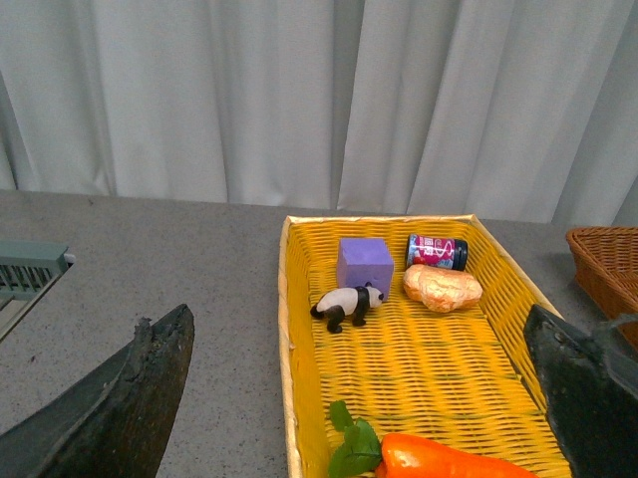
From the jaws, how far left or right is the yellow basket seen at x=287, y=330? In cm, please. Looks like 3.9 centimeters to the left.
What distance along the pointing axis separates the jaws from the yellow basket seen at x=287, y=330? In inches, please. 8.2 inches forward.
